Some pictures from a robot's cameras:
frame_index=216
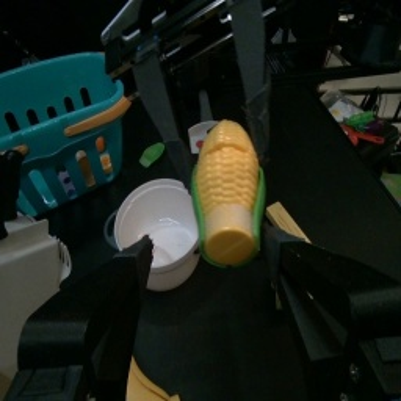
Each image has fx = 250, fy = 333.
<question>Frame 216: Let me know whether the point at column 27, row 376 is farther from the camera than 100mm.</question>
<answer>no</answer>
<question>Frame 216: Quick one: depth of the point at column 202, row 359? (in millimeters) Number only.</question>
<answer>277</answer>
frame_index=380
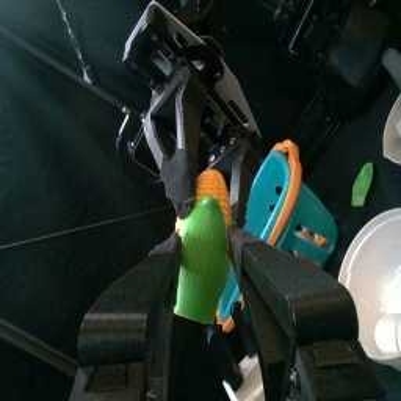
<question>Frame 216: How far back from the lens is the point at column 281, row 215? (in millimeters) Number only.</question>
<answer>373</answer>
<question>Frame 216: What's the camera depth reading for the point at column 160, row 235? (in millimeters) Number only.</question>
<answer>366</answer>
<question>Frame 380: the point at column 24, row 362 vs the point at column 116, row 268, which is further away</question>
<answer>point at column 116, row 268</answer>
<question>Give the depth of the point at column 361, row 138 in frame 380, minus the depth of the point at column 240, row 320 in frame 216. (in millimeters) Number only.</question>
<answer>134</answer>
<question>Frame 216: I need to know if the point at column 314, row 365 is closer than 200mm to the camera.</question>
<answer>yes</answer>
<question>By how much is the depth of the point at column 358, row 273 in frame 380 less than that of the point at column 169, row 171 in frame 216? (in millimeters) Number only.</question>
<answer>165</answer>
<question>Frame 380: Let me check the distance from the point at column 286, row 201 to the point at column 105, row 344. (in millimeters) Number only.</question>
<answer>315</answer>
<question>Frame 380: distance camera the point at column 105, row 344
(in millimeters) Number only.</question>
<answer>69</answer>
